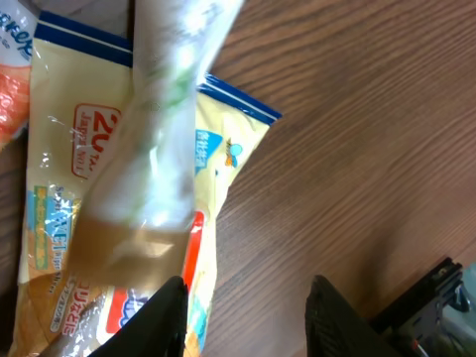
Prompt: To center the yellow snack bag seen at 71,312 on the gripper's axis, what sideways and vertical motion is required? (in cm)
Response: Left by 9.1 cm / down by 6.9 cm.

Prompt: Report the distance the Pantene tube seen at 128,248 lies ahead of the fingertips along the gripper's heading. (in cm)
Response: 6.8 cm.

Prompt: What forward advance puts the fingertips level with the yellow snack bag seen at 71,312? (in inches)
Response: 2.1 in.

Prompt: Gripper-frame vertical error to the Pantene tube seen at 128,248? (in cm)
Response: Down by 3.7 cm.

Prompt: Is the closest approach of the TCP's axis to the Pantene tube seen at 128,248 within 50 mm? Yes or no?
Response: No.

